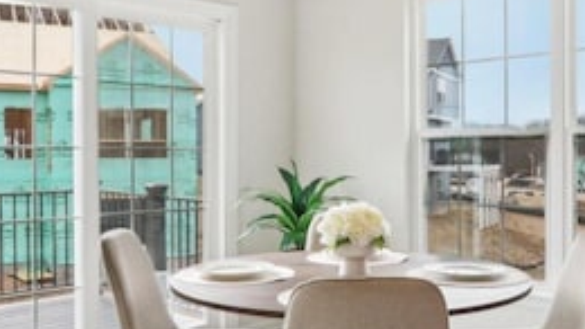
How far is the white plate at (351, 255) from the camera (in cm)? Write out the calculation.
Opposite edges: (307, 253), (407, 256)
True size ≈ 39.4 cm
Size in pixels = √((407 - 307)² + (256 - 253)²) = 100 px
Focal length ≈ 710 px
Distance = focal length · true size / size in pixels = 710 · 39.4 / 100 = 279.7 cm
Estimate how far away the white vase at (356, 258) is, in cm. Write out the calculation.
Opposite edges: (331, 250), (375, 250)
True size ≈ 14.5 cm
Size in pixels = 375 - 331 = 44 px
Distance = focal length · true size / size in pixels = 710 · 14.5 / 44 = 234.0 cm
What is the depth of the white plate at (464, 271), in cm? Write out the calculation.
Opposite edges: (424, 270), (505, 274)
True size ≈ 28.5 cm
Size in pixels = √((505 - 424)² + (274 - 270)²) = 81 px
Distance = focal length · true size / size in pixels = 710 · 28.5 / 81 = 249.8 cm
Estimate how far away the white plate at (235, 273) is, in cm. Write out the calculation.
Opposite edges: (199, 272), (276, 271)
True size ≈ 26.6 cm
Size in pixels = √((276 - 199)² + (272 - 271)²) = 77 px
Distance = focal length · true size / size in pixels = 710 · 26.6 / 77 = 245.3 cm
